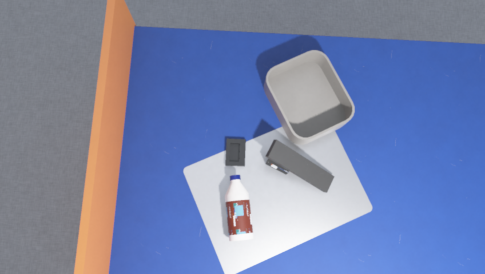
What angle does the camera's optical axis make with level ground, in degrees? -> about 78°
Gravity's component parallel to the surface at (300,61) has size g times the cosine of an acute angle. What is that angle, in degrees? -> about 1°
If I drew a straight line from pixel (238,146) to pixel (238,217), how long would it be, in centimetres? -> about 21 cm
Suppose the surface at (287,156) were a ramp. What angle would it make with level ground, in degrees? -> about 23°
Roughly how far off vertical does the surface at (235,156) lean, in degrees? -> about 90°
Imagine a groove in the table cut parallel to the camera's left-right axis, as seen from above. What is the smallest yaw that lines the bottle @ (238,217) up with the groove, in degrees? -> about 84°
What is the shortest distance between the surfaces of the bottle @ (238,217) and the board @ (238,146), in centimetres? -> about 3 cm
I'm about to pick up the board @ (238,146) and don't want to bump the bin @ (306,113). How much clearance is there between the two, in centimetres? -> about 12 cm
